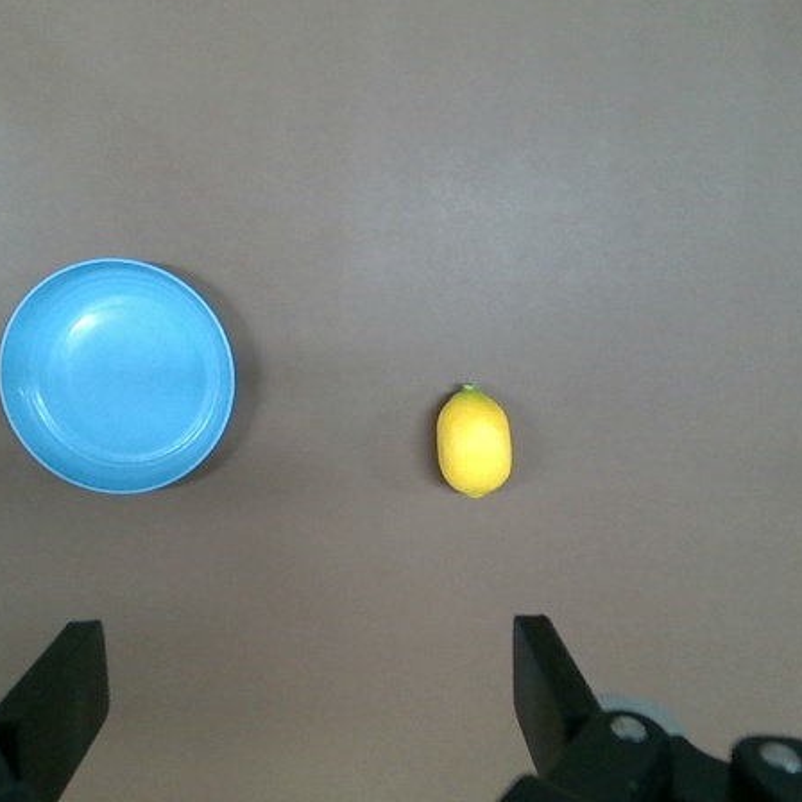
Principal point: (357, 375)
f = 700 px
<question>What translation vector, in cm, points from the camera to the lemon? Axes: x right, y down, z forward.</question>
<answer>(9.0, 4.7, 54.0)</answer>
